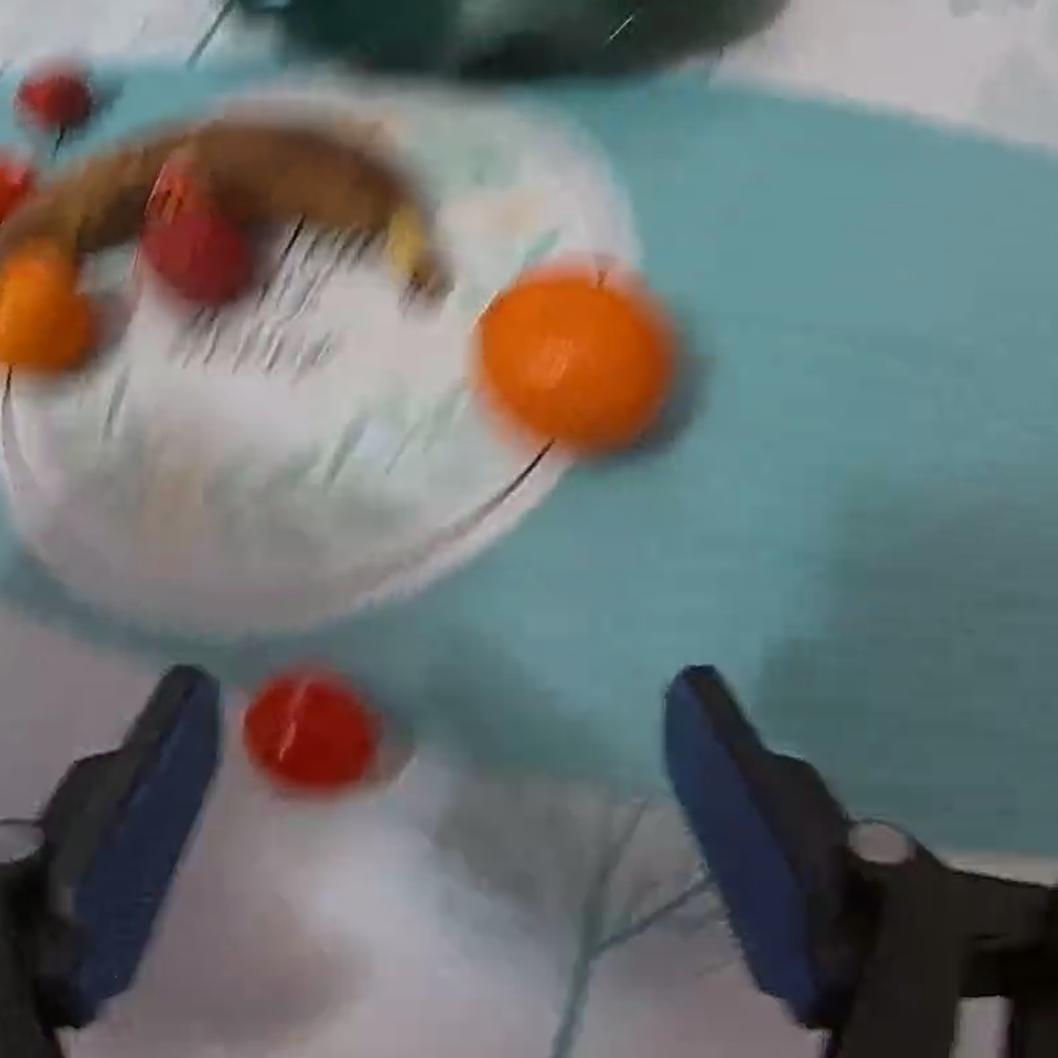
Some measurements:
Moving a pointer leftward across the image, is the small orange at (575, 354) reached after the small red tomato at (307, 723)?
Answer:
No
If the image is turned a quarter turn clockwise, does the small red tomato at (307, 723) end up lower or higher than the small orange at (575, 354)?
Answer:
Higher
